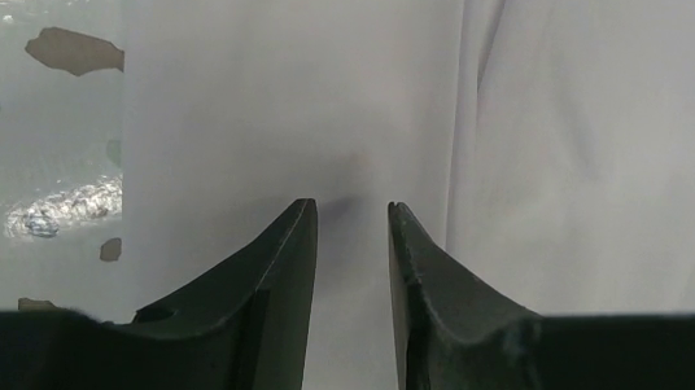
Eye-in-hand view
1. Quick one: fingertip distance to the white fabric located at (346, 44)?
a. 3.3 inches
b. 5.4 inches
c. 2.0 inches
c.
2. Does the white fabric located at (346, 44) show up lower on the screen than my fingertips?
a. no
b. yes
a.
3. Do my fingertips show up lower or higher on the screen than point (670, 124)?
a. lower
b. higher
a.
